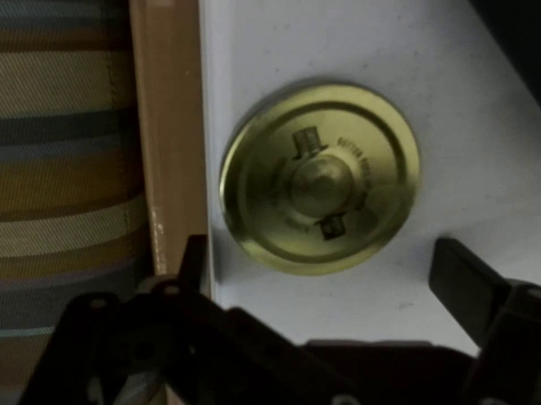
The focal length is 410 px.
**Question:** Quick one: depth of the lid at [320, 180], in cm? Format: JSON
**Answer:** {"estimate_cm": 13.7}

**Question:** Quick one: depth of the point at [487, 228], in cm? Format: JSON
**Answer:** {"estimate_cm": 16.3}

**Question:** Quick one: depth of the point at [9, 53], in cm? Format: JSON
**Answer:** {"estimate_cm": 15.6}

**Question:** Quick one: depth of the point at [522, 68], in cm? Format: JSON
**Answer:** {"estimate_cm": 12.2}

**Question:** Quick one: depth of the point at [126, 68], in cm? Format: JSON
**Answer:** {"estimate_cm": 17.7}

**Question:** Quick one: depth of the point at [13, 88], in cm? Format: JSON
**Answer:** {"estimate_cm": 16.0}

